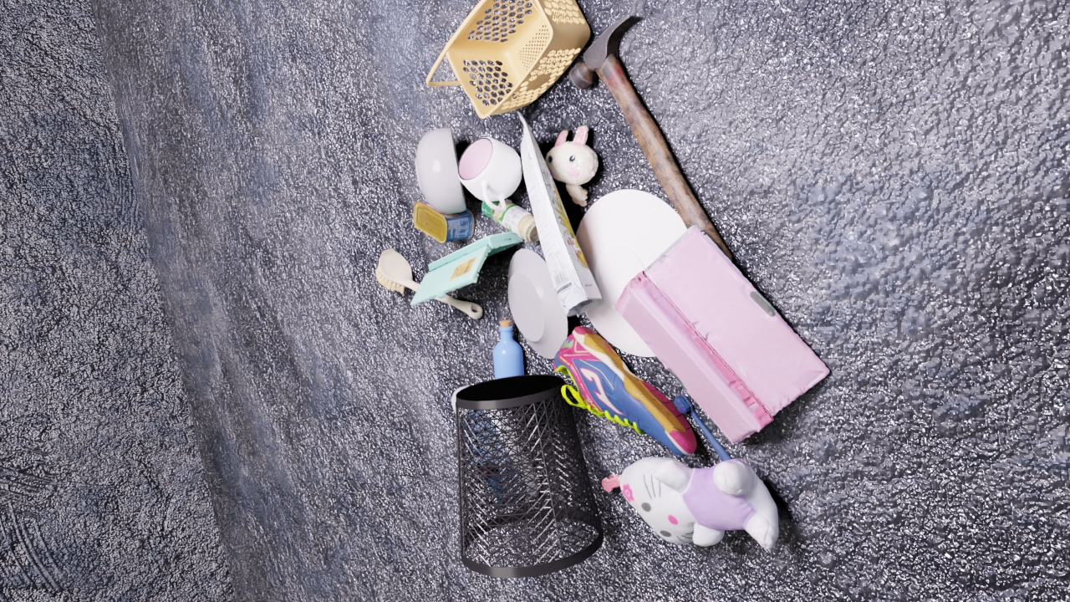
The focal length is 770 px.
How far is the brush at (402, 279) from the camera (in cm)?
137.4
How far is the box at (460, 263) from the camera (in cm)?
121.6
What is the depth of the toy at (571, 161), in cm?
105.0
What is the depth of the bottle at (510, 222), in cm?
116.5
